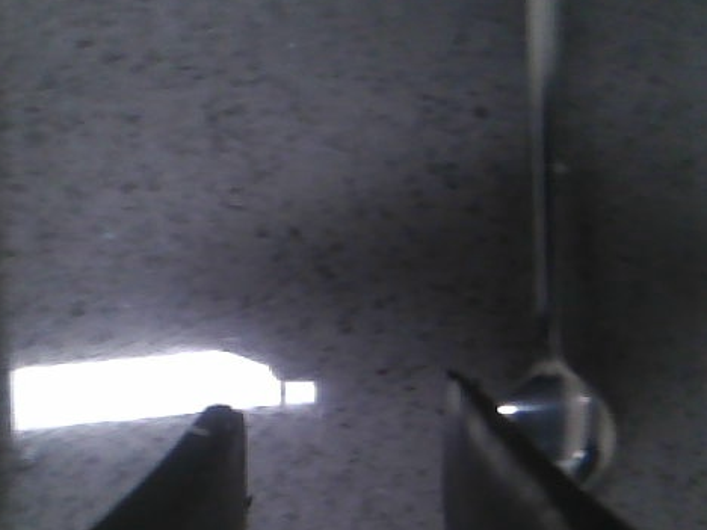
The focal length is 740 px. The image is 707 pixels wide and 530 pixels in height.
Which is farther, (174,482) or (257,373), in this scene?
(257,373)

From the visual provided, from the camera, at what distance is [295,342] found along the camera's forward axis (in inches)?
8.16

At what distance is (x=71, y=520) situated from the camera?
0.691 ft

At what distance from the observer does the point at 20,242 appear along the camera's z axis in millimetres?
205

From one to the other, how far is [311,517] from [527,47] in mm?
143

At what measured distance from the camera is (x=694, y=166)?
0.20 meters

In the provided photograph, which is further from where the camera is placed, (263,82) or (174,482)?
(263,82)

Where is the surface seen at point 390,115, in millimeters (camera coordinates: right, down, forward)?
(10, -41, 203)

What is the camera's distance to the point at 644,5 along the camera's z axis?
201 mm

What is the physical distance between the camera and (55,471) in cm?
20.9

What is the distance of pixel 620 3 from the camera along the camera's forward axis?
20.1 centimetres

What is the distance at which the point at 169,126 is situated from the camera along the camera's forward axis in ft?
0.67

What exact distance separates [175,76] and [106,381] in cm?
8.7

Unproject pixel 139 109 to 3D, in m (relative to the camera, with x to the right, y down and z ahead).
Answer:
(-0.059, -0.043, 0.202)

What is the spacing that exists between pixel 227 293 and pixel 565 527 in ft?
0.47

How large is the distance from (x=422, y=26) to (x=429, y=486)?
0.417 ft

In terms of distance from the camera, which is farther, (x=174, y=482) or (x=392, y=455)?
(x=392, y=455)

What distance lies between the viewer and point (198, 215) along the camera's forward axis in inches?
8.06

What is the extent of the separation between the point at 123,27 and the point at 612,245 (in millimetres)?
146

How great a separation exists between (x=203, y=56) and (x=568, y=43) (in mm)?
99

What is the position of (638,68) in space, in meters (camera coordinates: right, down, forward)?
(0.076, -0.053, 0.202)
